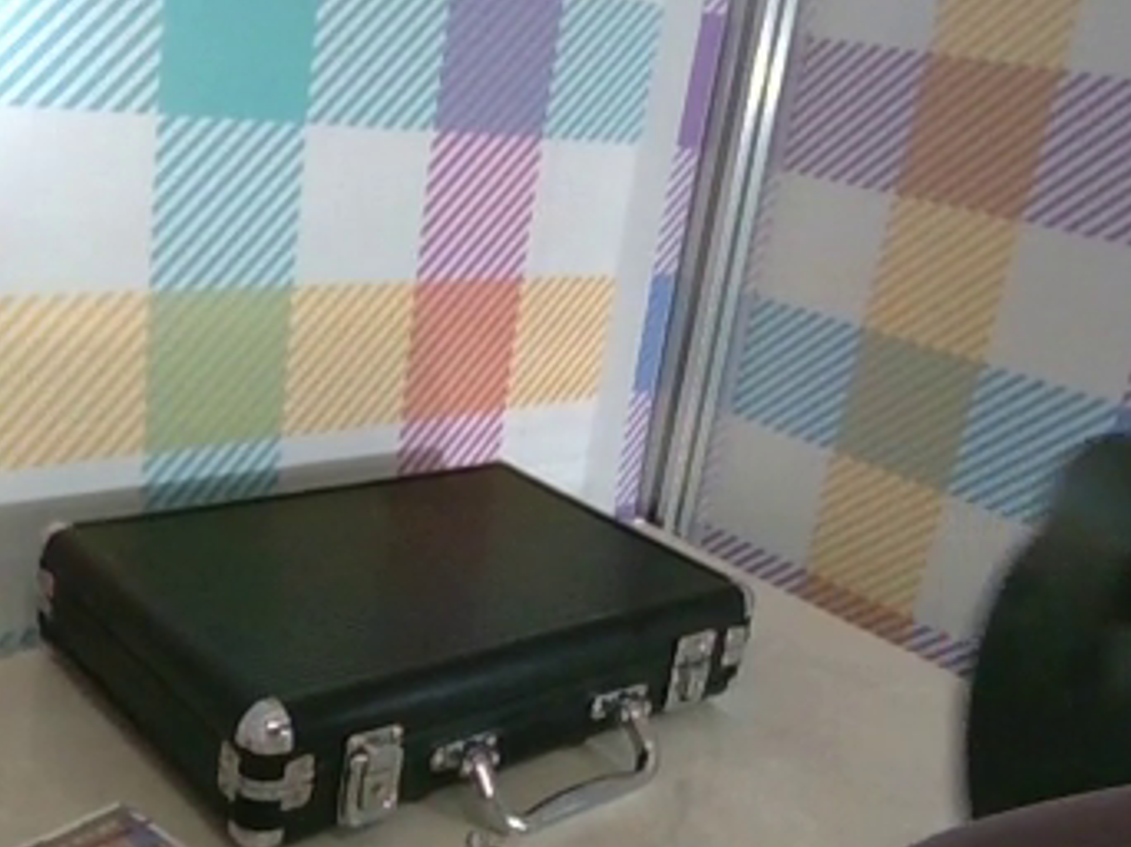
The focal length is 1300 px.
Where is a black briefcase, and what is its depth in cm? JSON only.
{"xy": [338, 653], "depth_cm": 52.9}
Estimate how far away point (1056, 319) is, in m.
0.767
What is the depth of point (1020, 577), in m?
0.209
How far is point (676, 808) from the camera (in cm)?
57.9
